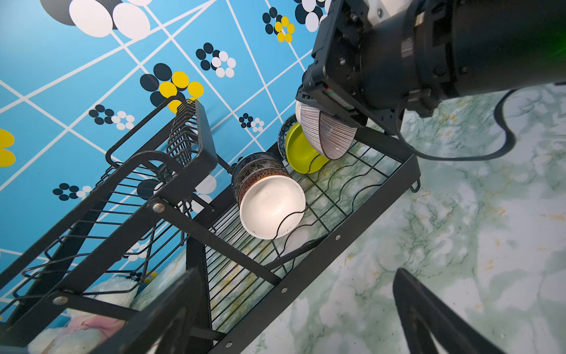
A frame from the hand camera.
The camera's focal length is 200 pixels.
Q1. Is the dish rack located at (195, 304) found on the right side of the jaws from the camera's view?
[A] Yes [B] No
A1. B

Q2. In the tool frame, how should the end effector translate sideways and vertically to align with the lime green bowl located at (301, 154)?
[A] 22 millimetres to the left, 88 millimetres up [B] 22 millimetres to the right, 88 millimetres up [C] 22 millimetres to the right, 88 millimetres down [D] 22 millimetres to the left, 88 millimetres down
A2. C

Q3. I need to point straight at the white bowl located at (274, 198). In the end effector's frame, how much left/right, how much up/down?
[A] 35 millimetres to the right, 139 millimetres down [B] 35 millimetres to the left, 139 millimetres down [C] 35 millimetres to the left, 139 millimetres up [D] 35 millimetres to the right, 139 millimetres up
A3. B

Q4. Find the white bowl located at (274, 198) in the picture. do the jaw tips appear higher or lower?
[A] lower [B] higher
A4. A

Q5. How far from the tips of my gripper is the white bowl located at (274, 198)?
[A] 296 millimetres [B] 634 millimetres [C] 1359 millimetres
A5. A

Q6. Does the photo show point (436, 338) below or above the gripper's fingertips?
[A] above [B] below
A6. B

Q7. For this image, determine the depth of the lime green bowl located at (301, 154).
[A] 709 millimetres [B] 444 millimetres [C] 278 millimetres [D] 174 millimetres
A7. B

